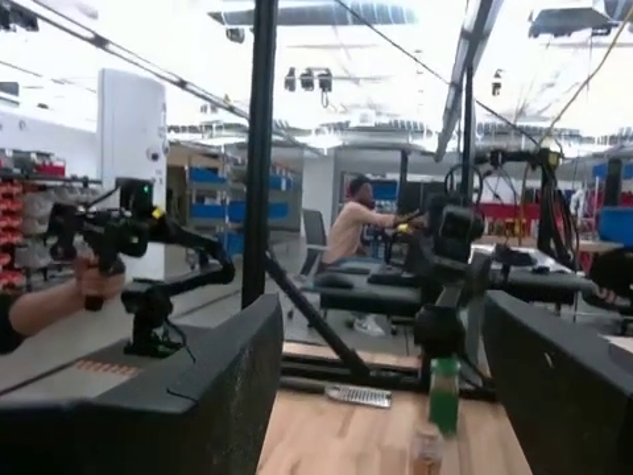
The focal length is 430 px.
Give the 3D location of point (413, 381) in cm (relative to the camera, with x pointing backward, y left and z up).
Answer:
(-78.8, -18.1, -26.9)

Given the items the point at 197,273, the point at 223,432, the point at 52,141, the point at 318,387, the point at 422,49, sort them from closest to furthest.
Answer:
the point at 223,432 < the point at 318,387 < the point at 197,273 < the point at 422,49 < the point at 52,141

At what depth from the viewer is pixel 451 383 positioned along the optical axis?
62.0 cm

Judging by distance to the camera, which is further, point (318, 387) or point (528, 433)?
point (318, 387)

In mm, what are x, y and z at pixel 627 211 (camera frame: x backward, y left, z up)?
(-2305, -1765, 146)

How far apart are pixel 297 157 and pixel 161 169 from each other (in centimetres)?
152.5

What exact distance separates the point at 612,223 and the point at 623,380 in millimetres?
2874

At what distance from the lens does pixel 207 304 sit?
4431mm

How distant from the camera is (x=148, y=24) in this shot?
4.238 meters

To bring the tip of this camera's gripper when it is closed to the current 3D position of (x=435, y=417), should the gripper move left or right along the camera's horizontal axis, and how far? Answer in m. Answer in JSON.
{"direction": "right", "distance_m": 0.161}

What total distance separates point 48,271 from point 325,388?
4063 mm

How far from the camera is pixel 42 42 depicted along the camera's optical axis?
166.21 inches

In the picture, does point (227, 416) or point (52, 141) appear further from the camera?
point (52, 141)

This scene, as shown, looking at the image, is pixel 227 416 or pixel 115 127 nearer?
pixel 227 416

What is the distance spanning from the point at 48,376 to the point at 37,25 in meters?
3.145

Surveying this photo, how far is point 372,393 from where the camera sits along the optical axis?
764 mm

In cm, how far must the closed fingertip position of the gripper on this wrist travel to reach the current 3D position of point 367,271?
136.4

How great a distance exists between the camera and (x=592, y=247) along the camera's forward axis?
2.405 metres

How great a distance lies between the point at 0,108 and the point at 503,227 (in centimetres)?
432.7

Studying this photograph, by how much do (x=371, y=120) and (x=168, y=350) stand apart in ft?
14.732

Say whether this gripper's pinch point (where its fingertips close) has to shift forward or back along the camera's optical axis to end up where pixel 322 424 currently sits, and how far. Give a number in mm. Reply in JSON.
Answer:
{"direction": "forward", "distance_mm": 553}

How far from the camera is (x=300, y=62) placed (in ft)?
15.686

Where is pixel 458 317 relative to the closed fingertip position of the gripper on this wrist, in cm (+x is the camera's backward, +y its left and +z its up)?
(-64.0, -23.4, -12.3)

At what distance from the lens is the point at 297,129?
16.613 ft

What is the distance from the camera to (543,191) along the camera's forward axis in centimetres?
149.4

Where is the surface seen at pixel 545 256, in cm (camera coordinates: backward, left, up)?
(-135.9, -75.3, -6.3)

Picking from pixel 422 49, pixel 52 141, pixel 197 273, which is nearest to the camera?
pixel 197 273
